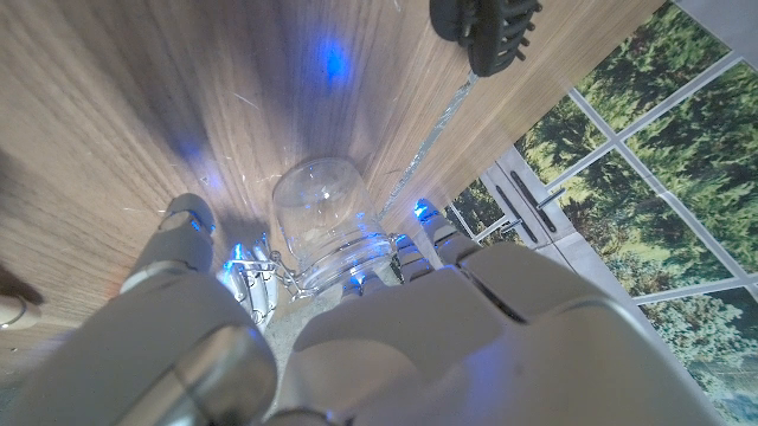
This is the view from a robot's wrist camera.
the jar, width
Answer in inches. 2.6 inches.
